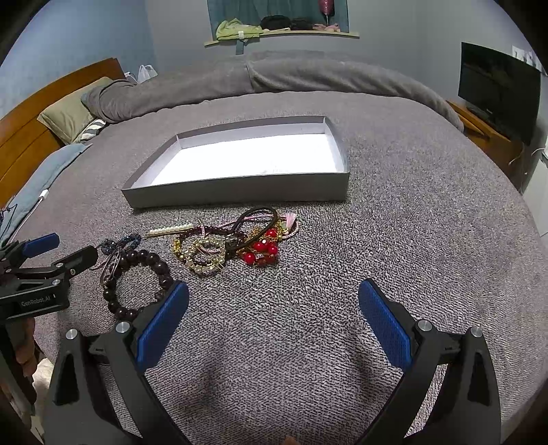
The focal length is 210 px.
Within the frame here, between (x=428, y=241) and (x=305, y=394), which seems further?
(x=428, y=241)

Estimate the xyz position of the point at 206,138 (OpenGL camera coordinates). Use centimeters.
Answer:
(-12.5, 16.5, -36.8)

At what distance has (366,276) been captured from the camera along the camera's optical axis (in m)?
0.158

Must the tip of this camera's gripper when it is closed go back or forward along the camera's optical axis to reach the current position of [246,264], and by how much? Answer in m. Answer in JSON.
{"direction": "forward", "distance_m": 0.052}

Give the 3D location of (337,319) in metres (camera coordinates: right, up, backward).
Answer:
(0.050, -0.072, -0.143)

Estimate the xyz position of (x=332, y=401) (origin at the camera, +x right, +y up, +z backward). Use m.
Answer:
(0.043, -0.125, -0.105)

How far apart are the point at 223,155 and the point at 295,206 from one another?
0.588ft

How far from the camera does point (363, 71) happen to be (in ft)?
1.784

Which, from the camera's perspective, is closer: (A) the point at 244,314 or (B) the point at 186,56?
(A) the point at 244,314

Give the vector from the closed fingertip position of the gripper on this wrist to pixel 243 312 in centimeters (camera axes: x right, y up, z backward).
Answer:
(-2.4, -3.3, -2.7)

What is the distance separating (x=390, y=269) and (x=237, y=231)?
5.80 inches

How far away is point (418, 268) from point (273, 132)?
0.312 m

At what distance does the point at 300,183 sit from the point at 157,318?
0.568ft

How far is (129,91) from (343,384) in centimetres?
152.7

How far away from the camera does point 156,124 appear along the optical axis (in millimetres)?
596

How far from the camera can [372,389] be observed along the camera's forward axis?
104 mm

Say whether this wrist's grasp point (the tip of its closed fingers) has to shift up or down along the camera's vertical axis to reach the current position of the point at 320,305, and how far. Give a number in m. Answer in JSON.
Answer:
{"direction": "down", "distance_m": 0.026}

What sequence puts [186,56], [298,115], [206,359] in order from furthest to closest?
[186,56] → [298,115] → [206,359]

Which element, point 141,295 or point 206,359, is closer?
point 206,359

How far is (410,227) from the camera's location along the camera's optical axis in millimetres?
178

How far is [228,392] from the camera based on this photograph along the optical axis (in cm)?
11.6

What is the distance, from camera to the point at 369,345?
0.127 metres

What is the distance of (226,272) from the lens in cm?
17.7

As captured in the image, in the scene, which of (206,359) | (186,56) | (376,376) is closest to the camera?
(376,376)

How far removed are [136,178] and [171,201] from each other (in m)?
0.098

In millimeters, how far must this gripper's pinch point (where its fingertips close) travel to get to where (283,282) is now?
40

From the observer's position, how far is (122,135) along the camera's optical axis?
2.014ft
